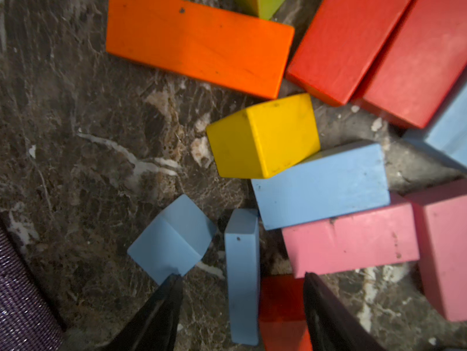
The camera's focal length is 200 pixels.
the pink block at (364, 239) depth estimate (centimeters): 9.5
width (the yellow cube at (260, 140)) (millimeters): 28
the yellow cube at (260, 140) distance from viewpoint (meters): 0.081
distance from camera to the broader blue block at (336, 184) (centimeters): 9.2
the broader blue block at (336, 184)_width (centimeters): 2.9
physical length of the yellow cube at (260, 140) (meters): 0.056
